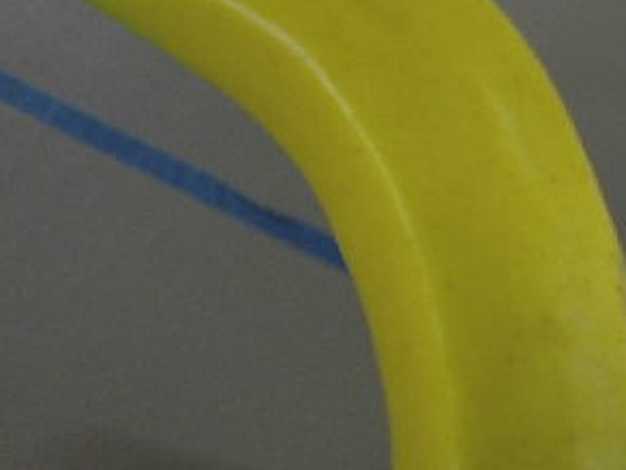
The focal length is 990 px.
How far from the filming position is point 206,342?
329mm

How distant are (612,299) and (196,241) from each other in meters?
0.200

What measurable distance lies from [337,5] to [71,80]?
0.206m

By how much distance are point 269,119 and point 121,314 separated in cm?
16.2

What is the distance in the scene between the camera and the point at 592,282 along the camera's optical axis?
162 millimetres

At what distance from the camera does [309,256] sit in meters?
0.344

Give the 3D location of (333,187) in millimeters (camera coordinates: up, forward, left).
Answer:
(8, 177, -4)

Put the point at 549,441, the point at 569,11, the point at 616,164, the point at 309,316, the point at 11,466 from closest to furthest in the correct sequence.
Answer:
the point at 549,441 < the point at 11,466 < the point at 309,316 < the point at 616,164 < the point at 569,11

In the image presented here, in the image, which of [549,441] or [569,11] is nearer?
[549,441]

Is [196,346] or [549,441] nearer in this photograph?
[549,441]

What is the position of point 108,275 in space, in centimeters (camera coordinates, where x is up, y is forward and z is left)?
(-1.3, 33.5, 6.5)

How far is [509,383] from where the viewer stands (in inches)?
6.14

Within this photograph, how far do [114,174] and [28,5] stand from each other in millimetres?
75

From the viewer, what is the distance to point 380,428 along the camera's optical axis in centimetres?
32.3

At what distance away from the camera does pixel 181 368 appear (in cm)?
32.5

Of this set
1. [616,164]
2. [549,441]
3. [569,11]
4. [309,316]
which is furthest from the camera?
[569,11]

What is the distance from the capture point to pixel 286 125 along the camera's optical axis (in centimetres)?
18.2

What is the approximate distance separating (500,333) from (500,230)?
0.055 feet

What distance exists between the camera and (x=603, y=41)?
39.1cm

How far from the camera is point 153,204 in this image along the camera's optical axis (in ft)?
1.135

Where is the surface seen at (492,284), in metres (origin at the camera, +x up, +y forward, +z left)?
(-0.008, 0.160, -0.029)

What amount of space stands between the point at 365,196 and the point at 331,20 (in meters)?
0.032

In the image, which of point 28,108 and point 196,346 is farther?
point 28,108
